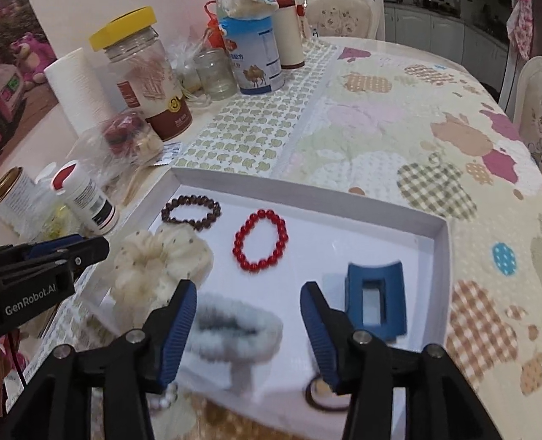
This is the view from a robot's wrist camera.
Give the depth of the cream scrunchie near x=156, y=264 relative to the camera. Measure in metres. Just the number.
=> 0.234
Which of the patterned cloth near x=426, y=142 or the white tray near x=299, y=191 is the shorter distance from the camera?
=> white tray
If I drew a straight line from pixel x=94, y=132 to the pale blue fuzzy scrunchie near x=234, y=331, how long would it be (metres)? Just the number.
=> 0.370
